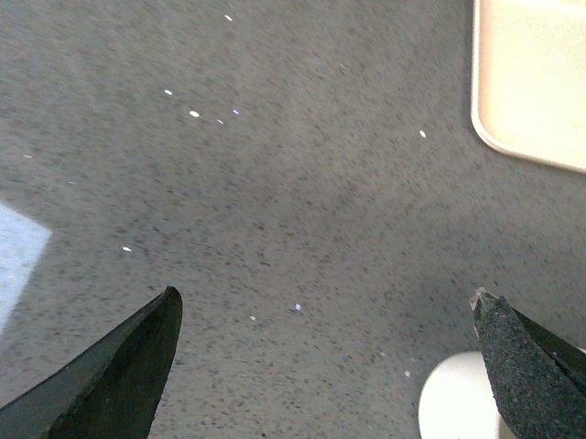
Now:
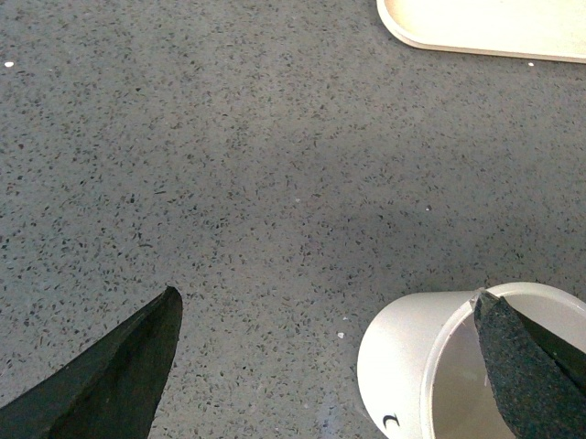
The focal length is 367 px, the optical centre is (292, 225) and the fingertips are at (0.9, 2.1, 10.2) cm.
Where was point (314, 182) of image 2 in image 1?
[402, 242]
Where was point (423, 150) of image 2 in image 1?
[495, 234]
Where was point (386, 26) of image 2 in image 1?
[476, 130]
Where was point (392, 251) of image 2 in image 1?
[459, 313]
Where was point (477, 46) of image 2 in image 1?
[551, 159]
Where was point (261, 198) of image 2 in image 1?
[358, 246]
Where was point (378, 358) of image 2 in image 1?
[445, 396]
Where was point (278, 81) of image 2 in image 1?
[385, 159]
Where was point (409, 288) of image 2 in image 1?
[470, 347]
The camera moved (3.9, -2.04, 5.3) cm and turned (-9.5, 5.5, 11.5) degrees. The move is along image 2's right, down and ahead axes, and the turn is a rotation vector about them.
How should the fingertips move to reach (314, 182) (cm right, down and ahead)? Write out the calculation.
In image 1: (402, 242)
Lens distortion: small
Corrected for the turn = (402, 242) rotated by (9.5, -5.5, -11.5) degrees = (361, 163)
Disparity in x = 361 - 314 = 47 px
Pixels from centre = 361 - 292 = 69 px
Depth = (focal length * move right - pixels from centre * move ahead) / disparity = (367 * 3.9 - 69 * 5.3) / 47 = (1431.3 - 365.7) / 47 = 1065.6 / 47 = 22.7 cm
Right of the camera = (x - centre x) * depth / focal length = (314 - 292) * 22.7 / 367 = 1.4 cm
Down from the camera = (y - centre y) * depth / focal length = (182 - 225) * 22.7 / 367 = -2.7 cm
Offset = (right, down, depth) - fingertips = (1.4, -2.7, 22.7) - (0.9, 2.1, 10.2) = (0.5, -4.8, 12.5) cm
If I closed now, would that point be between the fingertips? no
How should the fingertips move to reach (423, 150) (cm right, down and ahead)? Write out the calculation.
In image 1: (495, 234)
Lens distortion: small, but the parallax is too slight for a reliable depth
Estimated depth ~ 24.4 cm
Right of the camera = (x - centre x) * depth / focal length = (423 - 292) * 24.4 / 367 = 8.7 cm
Down from the camera = (y - centre y) * depth / focal length = (150 - 225) * 24.4 / 367 = -5.0 cm
Offset = (right, down, depth) - fingertips = (8.7, -5.0, 24.4) - (0.9, 2.1, 10.2) = (7.8, -7.1, 14.2) cm
If I closed now, would that point be between the fingertips? no
